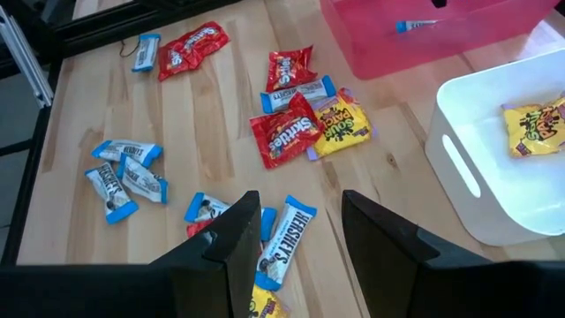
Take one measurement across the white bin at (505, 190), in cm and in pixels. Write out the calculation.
True span ≈ 15.1 cm
Edges: (495, 68), (495, 245)
Span in pixels = 245 - 68 = 177 px
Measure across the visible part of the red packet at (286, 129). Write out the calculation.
True span ≈ 7.5 cm
Edges: (257, 146), (314, 114)
Span in pixels = √((314 - 257)² + (146 - 114)²) = 65 px
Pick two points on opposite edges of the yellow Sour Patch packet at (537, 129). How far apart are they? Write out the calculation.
True span ≈ 4.8 cm
Edges: (533, 104), (542, 154)
Span in pixels = √((542 - 533)² + (154 - 104)²) = 51 px
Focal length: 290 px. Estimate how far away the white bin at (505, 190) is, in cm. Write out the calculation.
Distance from the camera = focal length × true span / span in pixels = 290 × 15.1 / 177 = 24.7 cm
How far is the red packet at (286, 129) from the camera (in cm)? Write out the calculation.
Distance from the camera = focal length × true span / span in pixels = 290 × 7.5 / 65 = 33.5 cm
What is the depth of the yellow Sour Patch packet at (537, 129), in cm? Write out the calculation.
Distance from the camera = focal length × true span / span in pixels = 290 × 4.8 / 51 = 27.3 cm
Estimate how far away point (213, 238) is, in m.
0.066
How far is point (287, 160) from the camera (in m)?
0.327
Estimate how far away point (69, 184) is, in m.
0.370
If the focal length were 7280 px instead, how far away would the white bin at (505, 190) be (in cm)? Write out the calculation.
Distance from the camera = focal length × true span / span in pixels = 7280 × 15.1 / 177 = 621.1 cm
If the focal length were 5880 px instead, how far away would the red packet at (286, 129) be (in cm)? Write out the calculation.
Distance from the camera = focal length × true span / span in pixels = 5880 × 7.5 / 65 = 678.5 cm
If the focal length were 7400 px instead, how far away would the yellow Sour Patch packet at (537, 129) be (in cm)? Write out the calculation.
Distance from the camera = focal length × true span / span in pixels = 7400 × 4.8 / 51 = 696.5 cm
